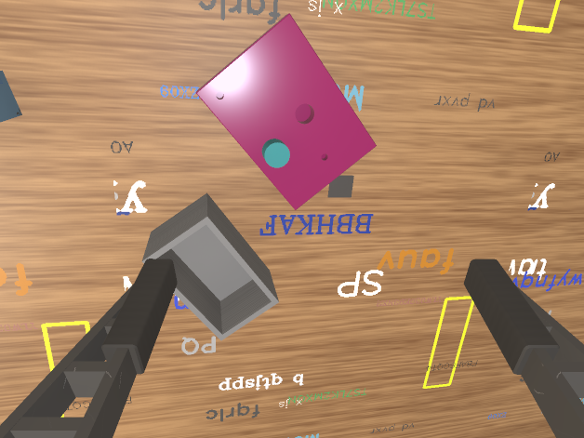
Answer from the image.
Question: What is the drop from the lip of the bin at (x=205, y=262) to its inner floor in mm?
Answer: 38

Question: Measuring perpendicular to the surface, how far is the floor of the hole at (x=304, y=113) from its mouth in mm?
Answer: 10

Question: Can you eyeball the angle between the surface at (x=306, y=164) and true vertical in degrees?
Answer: 90

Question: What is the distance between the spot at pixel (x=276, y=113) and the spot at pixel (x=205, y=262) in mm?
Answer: 115

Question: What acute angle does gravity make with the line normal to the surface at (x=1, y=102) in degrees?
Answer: 90

